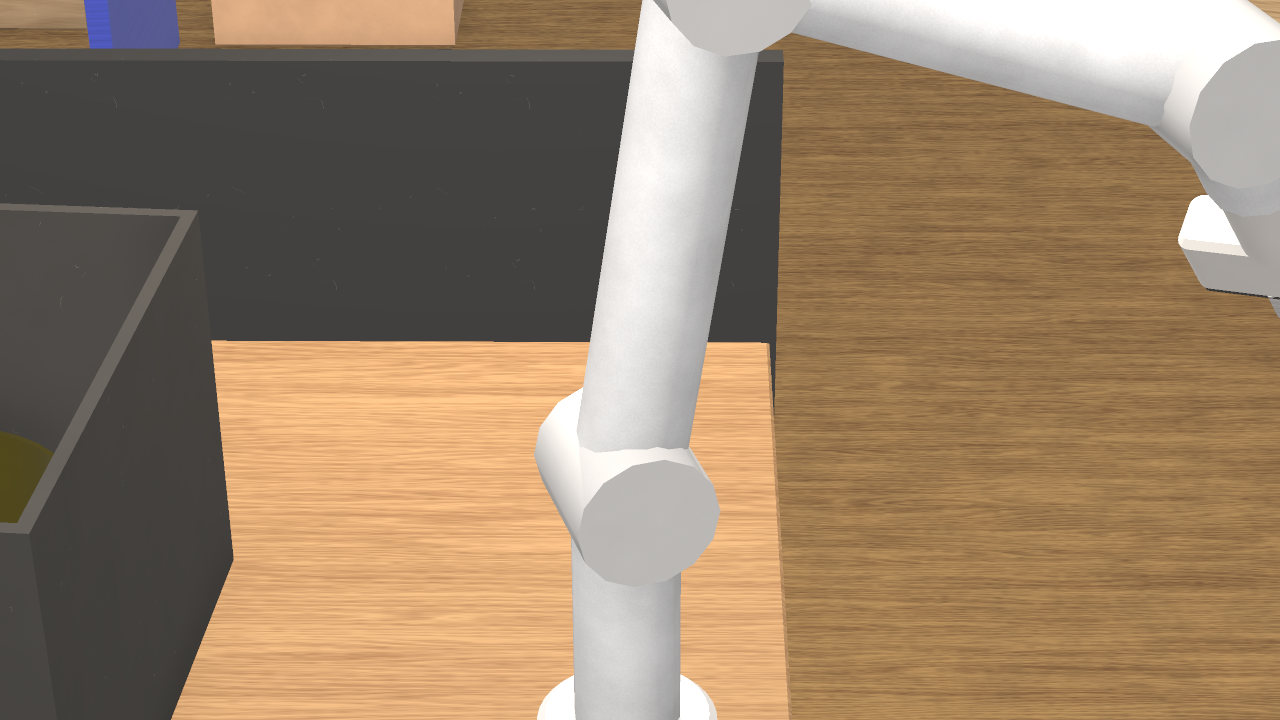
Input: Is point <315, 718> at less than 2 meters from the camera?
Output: yes
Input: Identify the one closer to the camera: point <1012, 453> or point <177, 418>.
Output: point <177, 418>
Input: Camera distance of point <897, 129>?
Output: 4.04 meters
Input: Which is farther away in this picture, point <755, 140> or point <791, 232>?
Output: point <791, 232>
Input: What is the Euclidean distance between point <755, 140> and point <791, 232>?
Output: 2.04 meters
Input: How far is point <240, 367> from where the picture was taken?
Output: 1.61 meters
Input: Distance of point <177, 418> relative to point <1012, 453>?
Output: 2.04 meters
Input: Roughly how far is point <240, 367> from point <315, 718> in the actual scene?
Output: 0.37 meters
